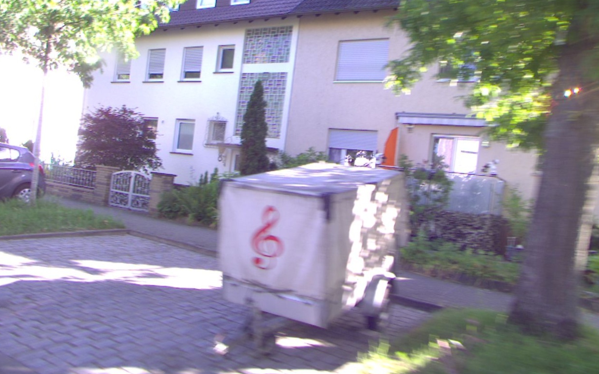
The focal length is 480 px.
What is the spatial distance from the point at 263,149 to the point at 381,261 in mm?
9683

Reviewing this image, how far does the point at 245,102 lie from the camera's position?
689 inches

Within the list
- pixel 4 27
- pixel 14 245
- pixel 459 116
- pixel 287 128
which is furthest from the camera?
pixel 287 128

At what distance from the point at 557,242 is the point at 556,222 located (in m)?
0.19

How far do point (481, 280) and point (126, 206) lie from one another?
10.1 m

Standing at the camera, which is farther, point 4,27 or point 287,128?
point 287,128

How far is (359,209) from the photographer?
4.43 metres

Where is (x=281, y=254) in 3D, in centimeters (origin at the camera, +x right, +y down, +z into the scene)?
(-15, 57, 418)

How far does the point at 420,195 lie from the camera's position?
478 inches

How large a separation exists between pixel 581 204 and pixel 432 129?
9483mm

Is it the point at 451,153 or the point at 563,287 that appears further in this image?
the point at 451,153

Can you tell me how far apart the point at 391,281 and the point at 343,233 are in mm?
1314

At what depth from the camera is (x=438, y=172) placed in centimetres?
1172

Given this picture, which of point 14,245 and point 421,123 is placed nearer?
point 14,245

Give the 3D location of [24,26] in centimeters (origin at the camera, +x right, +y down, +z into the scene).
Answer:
(-441, -248, 789)

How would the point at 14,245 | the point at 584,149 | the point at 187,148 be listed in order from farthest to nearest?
the point at 187,148, the point at 14,245, the point at 584,149

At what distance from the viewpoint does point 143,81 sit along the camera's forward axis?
67.2 ft

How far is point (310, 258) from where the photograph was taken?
4.05 meters

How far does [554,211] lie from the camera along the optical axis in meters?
4.39

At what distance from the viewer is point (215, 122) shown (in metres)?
18.3

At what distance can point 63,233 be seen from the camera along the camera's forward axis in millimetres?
8549

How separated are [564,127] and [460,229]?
738 centimetres

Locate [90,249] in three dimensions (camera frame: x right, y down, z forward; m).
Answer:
(-3.41, 0.98, 7.89)
